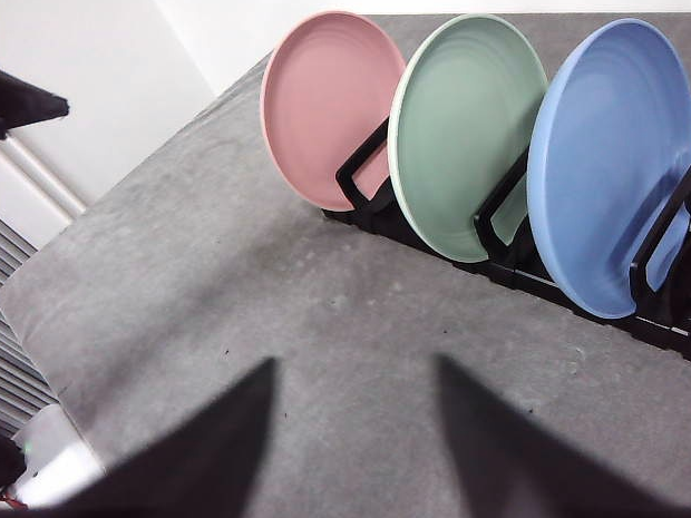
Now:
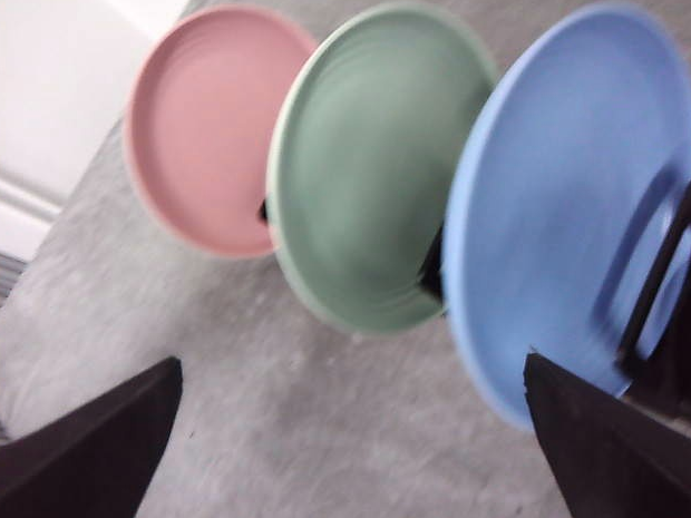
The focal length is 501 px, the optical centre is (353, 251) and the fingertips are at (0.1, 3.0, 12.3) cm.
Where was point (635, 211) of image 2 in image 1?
[647, 197]
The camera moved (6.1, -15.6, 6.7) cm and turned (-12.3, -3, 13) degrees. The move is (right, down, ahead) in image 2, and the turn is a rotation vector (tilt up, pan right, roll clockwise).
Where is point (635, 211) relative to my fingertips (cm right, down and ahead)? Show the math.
In image 1: (647, 197)
Lens distortion: small
Corrected for the turn = (647, 197) rotated by (12.3, 3, -13) degrees = (669, 5)
Disparity in y = 5 − 211 = -206 px
Pixels from centre = 5 − 251 = -246 px
Depth = (focal length × move down − pixels from centre × move ahead) ÷ disparity = (501 × (-15.6) − (-246) × 6.7) ÷ (-206) = (-7815.6 − (-1648.2)) ÷ (-206) = -6167.4 ÷ (-206) = 29.9 cm
Right of the camera = (x − centre x) × depth ÷ focal length = (635 − 353) × 29.9 ÷ 501 = 16.8 cm
Down from the camera = (y − centre y) × depth ÷ focal length = (211 − 251) × 29.9 ÷ 501 = -2.4 cm
Offset = (right, down, depth) − fingertips = (16.8, -2.4, 29.9) − (0.1, 3.0, 12.3) = (16.7, -5.4, 17.6) cm
Between the fingers? no
